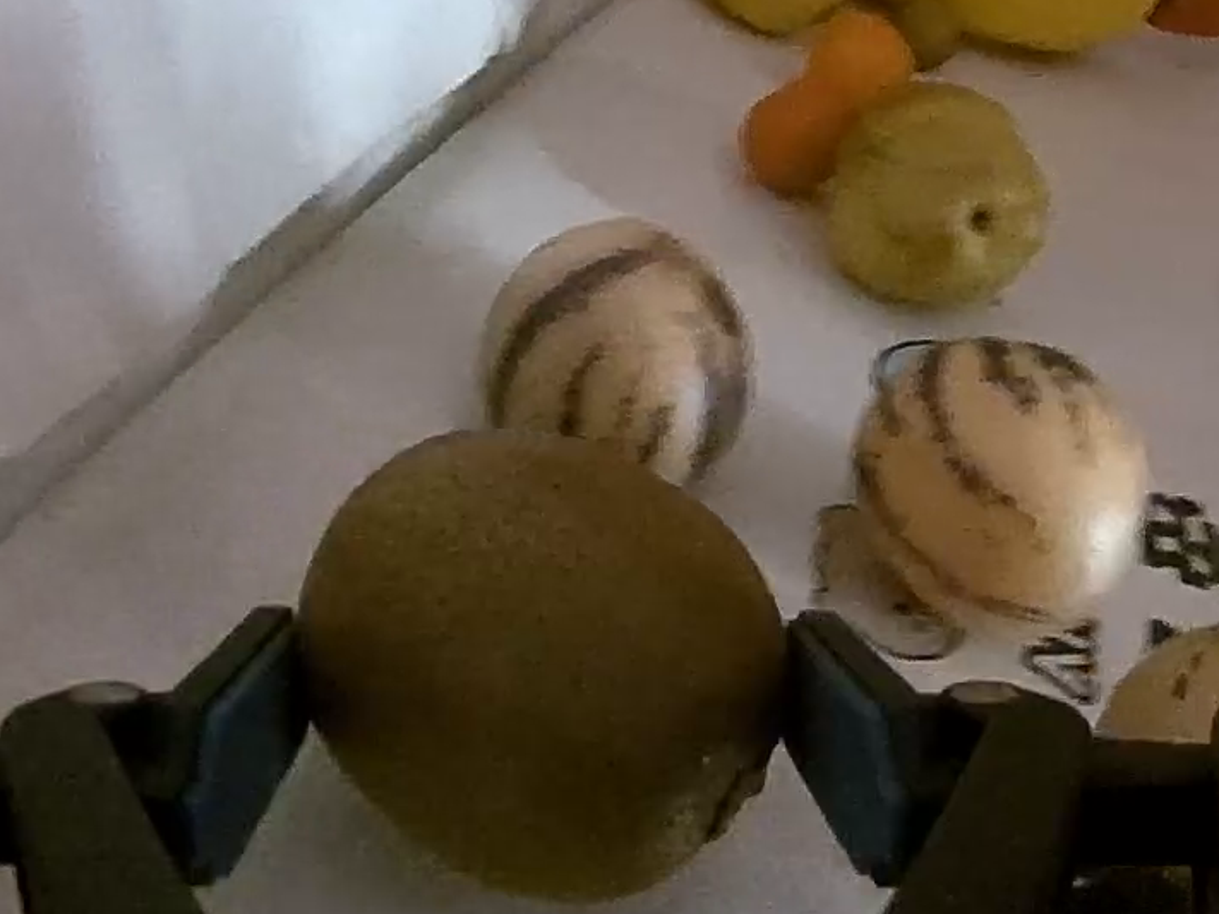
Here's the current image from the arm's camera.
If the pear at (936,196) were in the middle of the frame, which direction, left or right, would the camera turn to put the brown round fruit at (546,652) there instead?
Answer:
Left.
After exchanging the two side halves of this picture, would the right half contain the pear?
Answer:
No.
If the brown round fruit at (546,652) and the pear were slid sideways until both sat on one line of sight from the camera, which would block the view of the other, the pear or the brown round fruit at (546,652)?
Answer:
The brown round fruit.
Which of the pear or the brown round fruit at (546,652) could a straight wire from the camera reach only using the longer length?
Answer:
The pear.
